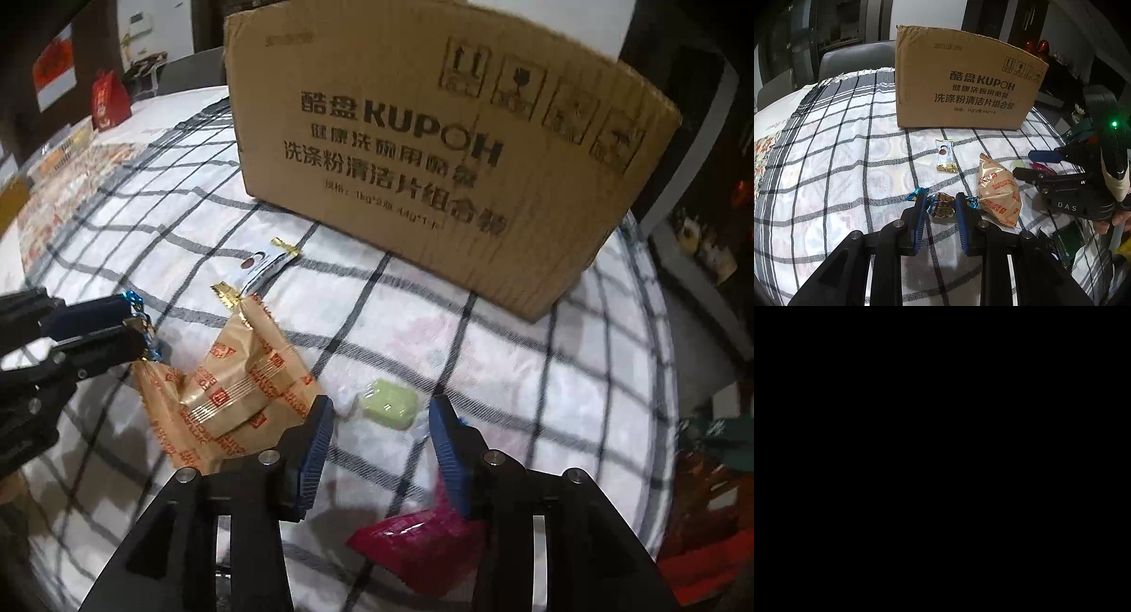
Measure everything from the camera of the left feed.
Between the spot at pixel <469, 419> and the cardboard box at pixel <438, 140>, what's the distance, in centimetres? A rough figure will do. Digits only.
13
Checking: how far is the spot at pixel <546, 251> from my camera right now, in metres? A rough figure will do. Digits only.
0.12
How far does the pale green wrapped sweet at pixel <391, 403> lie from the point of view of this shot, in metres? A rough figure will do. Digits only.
0.14
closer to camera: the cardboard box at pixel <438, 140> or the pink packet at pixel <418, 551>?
pink packet
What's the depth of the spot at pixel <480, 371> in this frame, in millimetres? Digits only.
152
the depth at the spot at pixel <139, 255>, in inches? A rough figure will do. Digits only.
7
